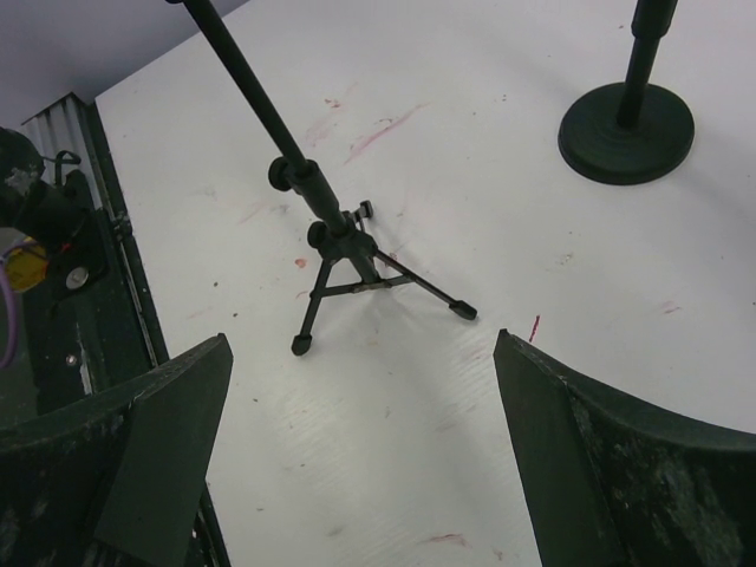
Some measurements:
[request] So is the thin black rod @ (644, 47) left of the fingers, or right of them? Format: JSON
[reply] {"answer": "right"}
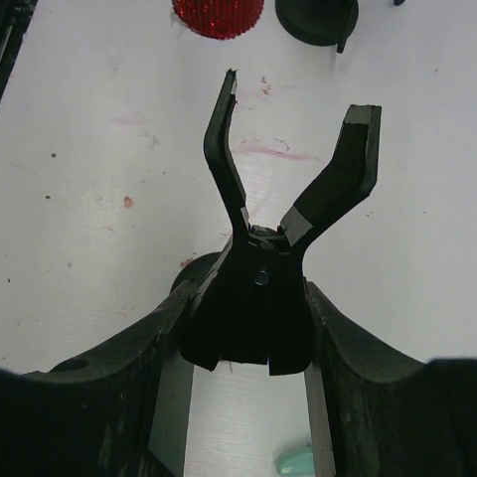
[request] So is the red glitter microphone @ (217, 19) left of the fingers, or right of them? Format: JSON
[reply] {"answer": "left"}
